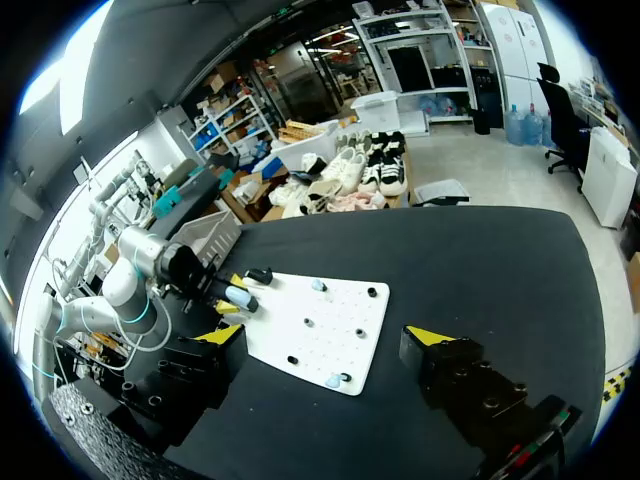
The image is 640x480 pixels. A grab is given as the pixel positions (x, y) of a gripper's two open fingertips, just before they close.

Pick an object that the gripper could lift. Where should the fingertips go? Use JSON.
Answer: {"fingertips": [[332, 373], [349, 395]]}

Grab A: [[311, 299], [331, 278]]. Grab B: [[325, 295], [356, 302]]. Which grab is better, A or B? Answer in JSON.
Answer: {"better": "A", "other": "misses"}

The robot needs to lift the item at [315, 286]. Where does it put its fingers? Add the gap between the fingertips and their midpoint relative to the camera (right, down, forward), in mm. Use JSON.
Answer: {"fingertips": [[308, 286], [335, 292]], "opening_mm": 51, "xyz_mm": [-5, 59, 320]}

